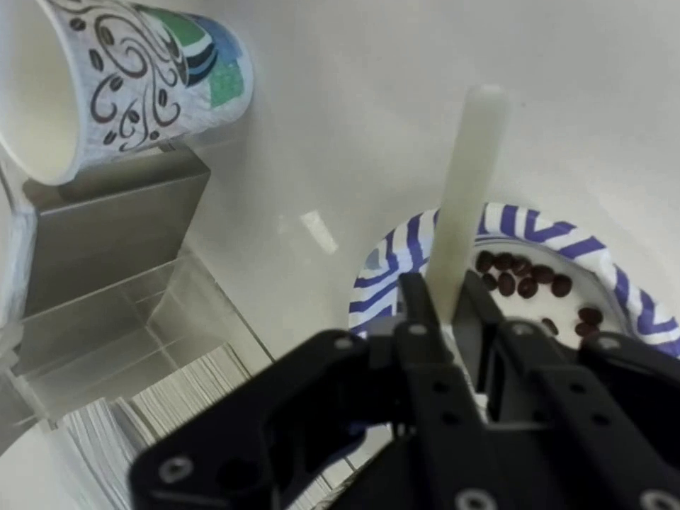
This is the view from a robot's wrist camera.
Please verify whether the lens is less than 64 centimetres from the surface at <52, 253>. Yes
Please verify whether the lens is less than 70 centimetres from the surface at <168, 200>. Yes
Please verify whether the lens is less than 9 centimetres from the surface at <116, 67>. No
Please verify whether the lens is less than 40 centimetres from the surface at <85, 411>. Yes
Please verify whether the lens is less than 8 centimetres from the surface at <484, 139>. No
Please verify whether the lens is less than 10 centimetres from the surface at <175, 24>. No
